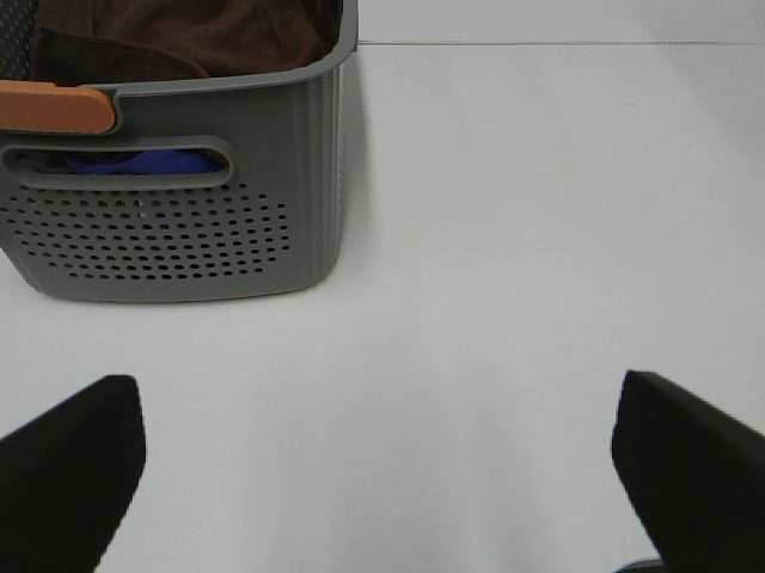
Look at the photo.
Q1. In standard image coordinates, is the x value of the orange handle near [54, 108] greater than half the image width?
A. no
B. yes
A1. A. no

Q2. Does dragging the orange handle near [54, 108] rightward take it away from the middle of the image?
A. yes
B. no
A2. B. no

